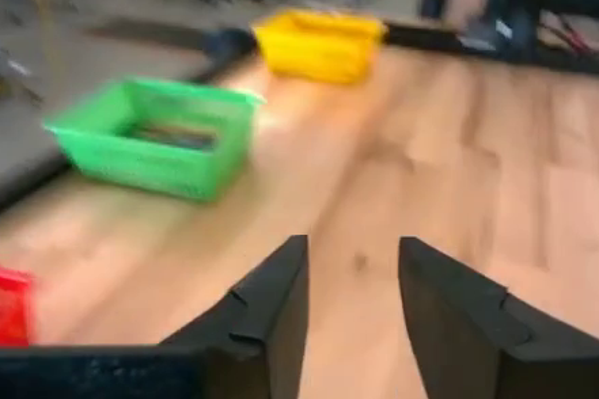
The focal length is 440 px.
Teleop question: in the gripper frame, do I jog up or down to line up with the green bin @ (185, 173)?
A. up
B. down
B. down
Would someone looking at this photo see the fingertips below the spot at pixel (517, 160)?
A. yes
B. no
A. yes
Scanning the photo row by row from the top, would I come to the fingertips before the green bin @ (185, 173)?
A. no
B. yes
A. no
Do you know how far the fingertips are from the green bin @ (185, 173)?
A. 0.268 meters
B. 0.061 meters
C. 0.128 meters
A. 0.268 meters
